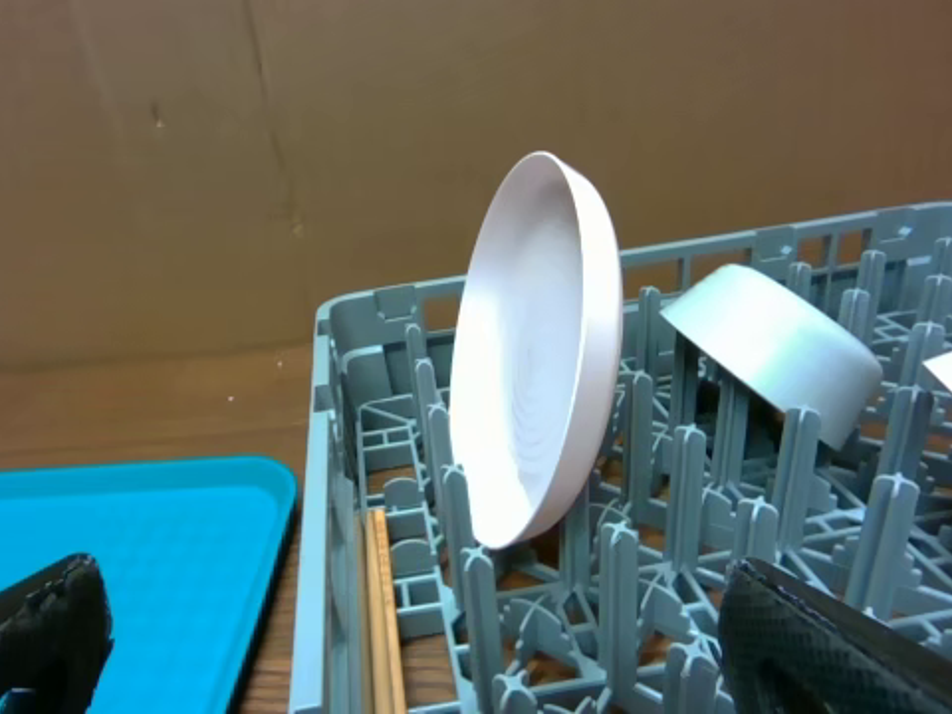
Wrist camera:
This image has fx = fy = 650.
How far to go forward till I'm level with the round white bowl near (770, 338) (cm)? Leave out the unit.
=> 21.5
Does the round white bowl near (770, 338) appear on the left or right relative to the tool tip?
=> right
